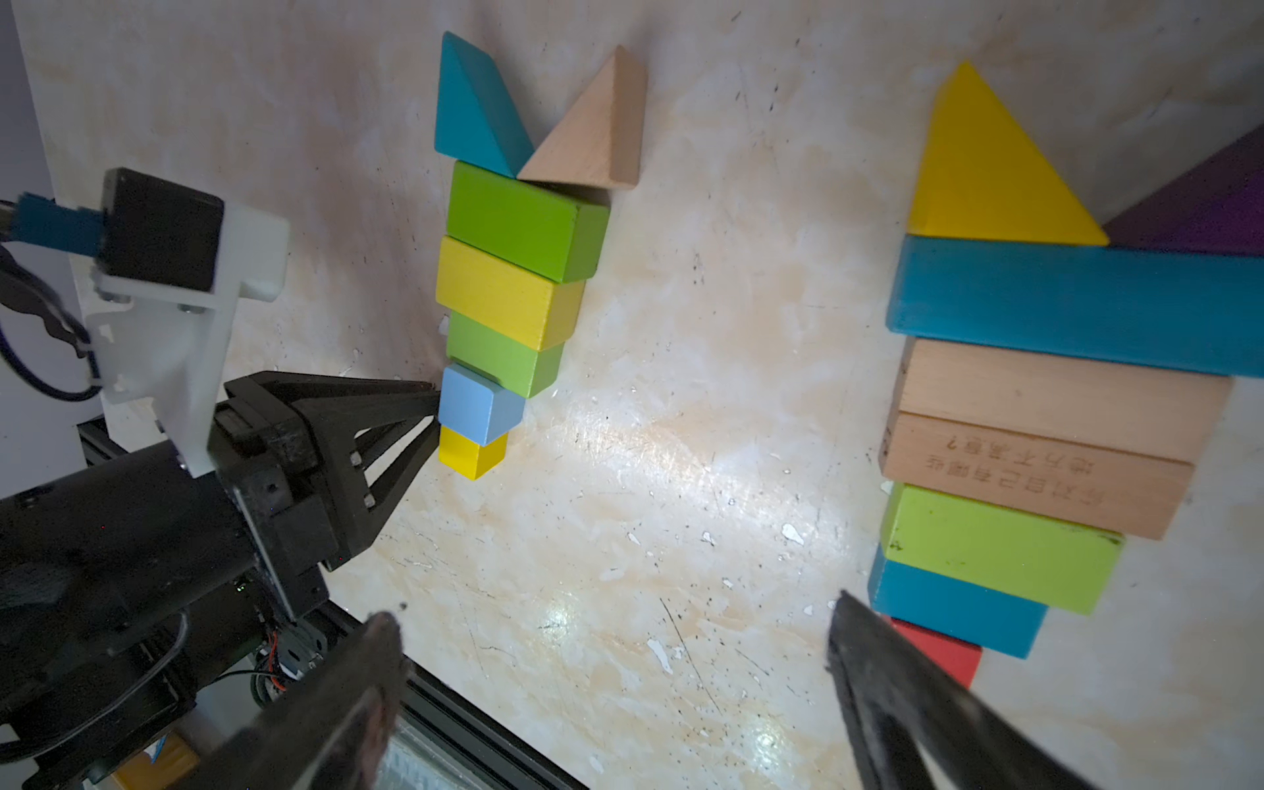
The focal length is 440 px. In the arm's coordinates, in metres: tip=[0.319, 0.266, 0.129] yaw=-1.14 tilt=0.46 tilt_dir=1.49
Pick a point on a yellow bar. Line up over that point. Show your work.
Yellow bar: pixel (507, 295)
Spot straight below the gripper: (725, 443)
Error right in the image: about -0.090 m
Error up in the image: about 0.060 m
Image right, in the arm's axes = (cos(yaw), sin(yaw)) = (cos(-1.14), sin(-1.14)) = (0.418, -0.909)
Image up, in the arm's axes = (-sin(yaw), cos(yaw)) = (0.909, 0.418)
Move = error right * image right + error up * image up = -0.090 * (0.418, -0.909) + 0.060 * (0.909, 0.418) = (0.017, 0.107) m
New position = tip + move = (0.319, 0.266) + (0.017, 0.107) = (0.336, 0.373) m
Length of the move = sqrt(0.017^2 + 0.107^2) = 0.108 m
Lined up before moving (within 0.02 m)? 0.108 >= 0.02, so no
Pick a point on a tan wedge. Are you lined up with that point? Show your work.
Tan wedge: pixel (595, 131)
Spot straight below the gripper: (725, 443)
Error right in the image: about -0.047 m
Error up in the image: about 0.115 m
Image right, in the arm's axes = (cos(yaw), sin(yaw)) = (cos(-1.14), sin(-1.14)) = (0.418, -0.909)
Image up, in the arm's axes = (-sin(yaw), cos(yaw)) = (0.909, 0.418)
Move = error right * image right + error up * image up = -0.047 * (0.418, -0.909) + 0.115 * (0.909, 0.418) = (0.085, 0.091) m
New position = tip + move = (0.319, 0.266) + (0.085, 0.091) = (0.404, 0.357) m
Length of the move = sqrt(0.085^2 + 0.091^2) = 0.125 m
Lined up (within 0.02 m)? 0.125 >= 0.02, so no
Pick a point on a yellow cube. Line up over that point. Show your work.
Yellow cube: pixel (473, 447)
Spot straight below the gripper: (725, 443)
Error right in the image: about -0.121 m
Error up in the image: about -0.012 m
Image right, in the arm's axes = (cos(yaw), sin(yaw)) = (cos(-1.14), sin(-1.14)) = (0.418, -0.909)
Image up, in the arm's axes = (-sin(yaw), cos(yaw)) = (0.909, 0.418)
Move = error right * image right + error up * image up = -0.121 * (0.418, -0.909) + (-0.012) * (0.909, 0.418) = (-0.061, 0.105) m
New position = tip + move = (0.319, 0.266) + (-0.061, 0.105) = (0.258, 0.371) m
Length of the move = sqrt((-0.061)^2 + 0.105^2) = 0.121 m
Lined up before moving (within 0.02 m)? 0.121 >= 0.02, so no
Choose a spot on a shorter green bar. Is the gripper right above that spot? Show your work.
Shorter green bar: pixel (507, 356)
Spot straight below the gripper: (725, 443)
Error right in the image: about -0.096 m
Error up in the image: about 0.034 m
Image right, in the arm's axes = (cos(yaw), sin(yaw)) = (cos(-1.14), sin(-1.14)) = (0.418, -0.909)
Image up, in the arm's axes = (-sin(yaw), cos(yaw)) = (0.909, 0.418)
Move = error right * image right + error up * image up = -0.096 * (0.418, -0.909) + 0.034 * (0.909, 0.418) = (-0.009, 0.101) m
New position = tip + move = (0.319, 0.266) + (-0.009, 0.101) = (0.310, 0.367) m
Length of the move = sqrt((-0.009)^2 + 0.101^2) = 0.101 m
Lined up (within 0.02 m)? 0.101 >= 0.02, so no
